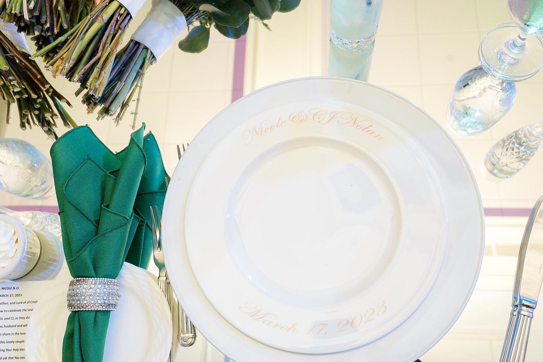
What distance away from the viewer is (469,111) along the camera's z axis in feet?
1.68

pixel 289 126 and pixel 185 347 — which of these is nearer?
pixel 289 126

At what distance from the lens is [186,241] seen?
34 centimetres

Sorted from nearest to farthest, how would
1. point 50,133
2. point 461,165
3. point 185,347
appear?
1. point 461,165
2. point 185,347
3. point 50,133

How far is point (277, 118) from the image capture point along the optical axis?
36 cm

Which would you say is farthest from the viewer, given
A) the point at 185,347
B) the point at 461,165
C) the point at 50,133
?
the point at 50,133

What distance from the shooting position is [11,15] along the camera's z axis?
44cm

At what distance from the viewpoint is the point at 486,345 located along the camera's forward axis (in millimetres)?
445

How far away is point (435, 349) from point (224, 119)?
1.23 feet

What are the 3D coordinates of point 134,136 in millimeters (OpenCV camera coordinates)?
(-141, -46, 381)

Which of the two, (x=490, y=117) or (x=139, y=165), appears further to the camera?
(x=490, y=117)

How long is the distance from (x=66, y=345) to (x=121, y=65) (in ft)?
1.09

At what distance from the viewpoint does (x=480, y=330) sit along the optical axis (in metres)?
0.46

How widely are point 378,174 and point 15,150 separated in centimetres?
51

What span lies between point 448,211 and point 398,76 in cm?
30

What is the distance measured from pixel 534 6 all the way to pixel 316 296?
1.19 feet

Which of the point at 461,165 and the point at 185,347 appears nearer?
the point at 461,165

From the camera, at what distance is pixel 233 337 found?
0.32 meters

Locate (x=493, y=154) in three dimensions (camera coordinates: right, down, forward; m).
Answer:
(0.31, -0.04, 0.51)

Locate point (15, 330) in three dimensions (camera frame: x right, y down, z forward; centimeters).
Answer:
(-29, 17, 42)

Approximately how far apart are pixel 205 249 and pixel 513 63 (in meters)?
0.45

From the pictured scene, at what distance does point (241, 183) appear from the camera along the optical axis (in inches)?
14.4

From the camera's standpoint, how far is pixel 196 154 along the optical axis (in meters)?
0.36
